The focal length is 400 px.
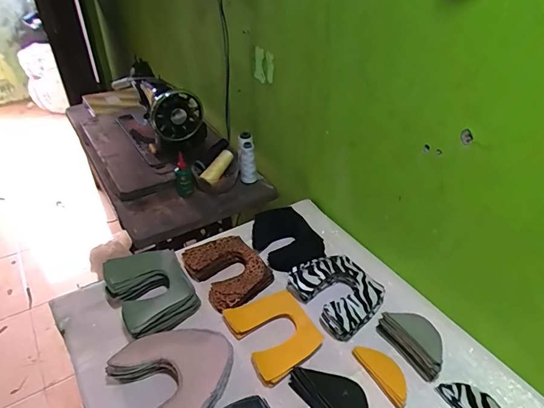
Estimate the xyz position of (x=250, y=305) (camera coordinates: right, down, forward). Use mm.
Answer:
(-40, 191, 759)

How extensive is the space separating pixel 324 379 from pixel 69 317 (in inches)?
19.01

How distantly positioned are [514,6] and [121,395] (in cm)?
78.8

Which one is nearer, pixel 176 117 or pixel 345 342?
pixel 345 342

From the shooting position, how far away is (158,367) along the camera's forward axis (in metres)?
0.649

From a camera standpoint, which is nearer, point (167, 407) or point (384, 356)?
point (167, 407)

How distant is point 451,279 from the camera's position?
731 mm

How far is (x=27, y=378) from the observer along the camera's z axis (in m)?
1.542

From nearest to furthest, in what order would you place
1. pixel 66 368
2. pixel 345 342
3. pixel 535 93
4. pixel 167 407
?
pixel 535 93, pixel 167 407, pixel 345 342, pixel 66 368

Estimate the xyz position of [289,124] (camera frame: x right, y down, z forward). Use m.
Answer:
(0.047, -0.215, 1.092)

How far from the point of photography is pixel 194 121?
1.131m

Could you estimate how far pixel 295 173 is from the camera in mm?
1100

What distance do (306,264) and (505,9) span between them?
51.4 centimetres

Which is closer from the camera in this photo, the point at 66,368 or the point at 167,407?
the point at 167,407

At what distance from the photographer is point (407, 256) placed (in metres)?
0.809

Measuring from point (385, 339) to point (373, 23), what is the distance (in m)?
0.550

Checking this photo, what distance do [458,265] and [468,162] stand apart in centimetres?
19.1

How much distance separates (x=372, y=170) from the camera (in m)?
0.830

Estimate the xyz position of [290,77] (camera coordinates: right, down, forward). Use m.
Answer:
(0.046, -0.317, 1.012)

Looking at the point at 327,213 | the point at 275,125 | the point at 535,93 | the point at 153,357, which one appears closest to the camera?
the point at 535,93

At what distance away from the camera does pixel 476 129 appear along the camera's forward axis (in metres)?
0.587

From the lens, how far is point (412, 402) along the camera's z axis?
613 mm

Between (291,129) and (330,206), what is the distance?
24.7cm
